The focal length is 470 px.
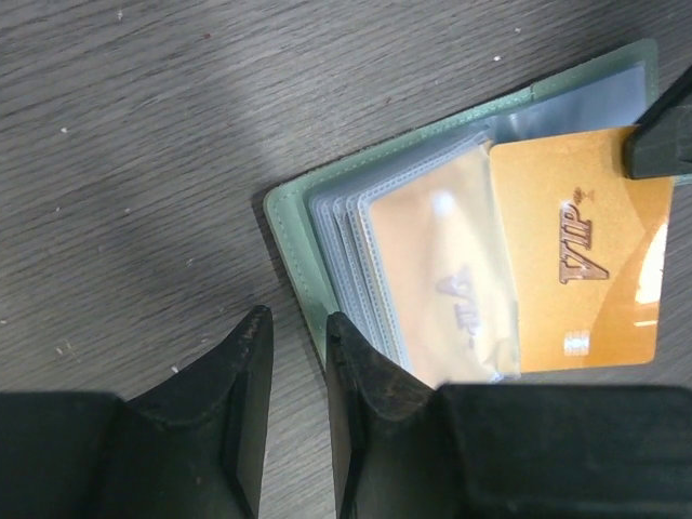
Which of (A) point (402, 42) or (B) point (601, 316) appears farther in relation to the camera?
(B) point (601, 316)

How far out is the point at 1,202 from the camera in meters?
0.114

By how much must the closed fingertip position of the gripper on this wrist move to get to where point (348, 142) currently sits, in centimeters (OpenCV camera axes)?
(1.6, -5.6, 0.0)

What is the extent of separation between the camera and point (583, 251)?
163mm

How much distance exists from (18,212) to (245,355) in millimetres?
75

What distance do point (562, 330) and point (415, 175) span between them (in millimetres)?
82

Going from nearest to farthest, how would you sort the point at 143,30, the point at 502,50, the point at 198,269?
the point at 143,30, the point at 198,269, the point at 502,50

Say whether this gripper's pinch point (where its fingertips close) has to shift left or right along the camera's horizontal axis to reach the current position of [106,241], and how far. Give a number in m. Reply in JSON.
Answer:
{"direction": "left", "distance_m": 0.052}

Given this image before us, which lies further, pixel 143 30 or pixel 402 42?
pixel 402 42

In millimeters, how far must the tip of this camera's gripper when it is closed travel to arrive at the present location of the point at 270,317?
8

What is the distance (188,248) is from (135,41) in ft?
0.189

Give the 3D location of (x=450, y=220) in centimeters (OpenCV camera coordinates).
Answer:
(3.2, -1.2, 14.7)

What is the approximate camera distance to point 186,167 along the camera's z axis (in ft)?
0.429

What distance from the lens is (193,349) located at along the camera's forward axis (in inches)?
5.77

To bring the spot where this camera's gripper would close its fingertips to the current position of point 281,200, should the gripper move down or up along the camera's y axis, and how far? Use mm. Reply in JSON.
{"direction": "up", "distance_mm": 37}

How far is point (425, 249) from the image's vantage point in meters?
0.146

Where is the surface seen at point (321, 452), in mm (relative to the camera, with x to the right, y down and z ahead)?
(-10, 75, 179)

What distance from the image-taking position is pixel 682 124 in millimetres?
139

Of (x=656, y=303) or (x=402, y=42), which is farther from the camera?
(x=656, y=303)

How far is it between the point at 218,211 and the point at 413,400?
0.283ft

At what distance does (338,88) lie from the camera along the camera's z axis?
14.3cm

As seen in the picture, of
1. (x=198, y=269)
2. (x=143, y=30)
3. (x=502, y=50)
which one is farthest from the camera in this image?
(x=502, y=50)

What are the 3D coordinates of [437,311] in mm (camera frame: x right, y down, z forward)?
(29, 17, 154)

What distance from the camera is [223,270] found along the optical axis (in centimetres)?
14.4

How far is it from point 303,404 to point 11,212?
0.368 ft

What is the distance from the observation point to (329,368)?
125 mm

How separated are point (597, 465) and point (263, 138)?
124 mm
